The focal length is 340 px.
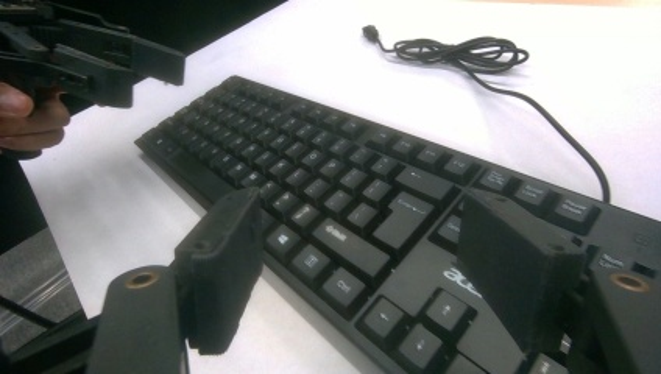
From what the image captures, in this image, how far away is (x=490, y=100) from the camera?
0.884ft

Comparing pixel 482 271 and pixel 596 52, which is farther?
pixel 596 52

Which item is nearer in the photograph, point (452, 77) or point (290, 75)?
point (452, 77)

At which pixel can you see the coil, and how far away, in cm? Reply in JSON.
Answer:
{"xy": [459, 50], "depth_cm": 30.9}

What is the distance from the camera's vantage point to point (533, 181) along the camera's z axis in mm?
178

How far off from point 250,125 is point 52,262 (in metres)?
1.322

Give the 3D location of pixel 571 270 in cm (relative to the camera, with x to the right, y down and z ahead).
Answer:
(4.7, 1.6, 6.6)

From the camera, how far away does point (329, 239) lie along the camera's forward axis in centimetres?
18.4

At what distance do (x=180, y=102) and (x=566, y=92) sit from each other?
0.387 m

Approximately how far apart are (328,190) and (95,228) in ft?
0.653

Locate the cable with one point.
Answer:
(546, 117)

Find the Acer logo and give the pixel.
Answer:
(465, 276)

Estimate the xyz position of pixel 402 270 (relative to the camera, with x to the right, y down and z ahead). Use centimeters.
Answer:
(3.5, 4.0, 16.4)

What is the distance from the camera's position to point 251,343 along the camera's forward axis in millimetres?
174

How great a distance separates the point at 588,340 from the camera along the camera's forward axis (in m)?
0.062

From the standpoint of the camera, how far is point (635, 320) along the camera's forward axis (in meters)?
0.054

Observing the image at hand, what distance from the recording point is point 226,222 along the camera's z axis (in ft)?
0.259

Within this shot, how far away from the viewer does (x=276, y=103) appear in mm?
299

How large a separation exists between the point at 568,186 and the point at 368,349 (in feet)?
0.484

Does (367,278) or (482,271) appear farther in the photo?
(367,278)
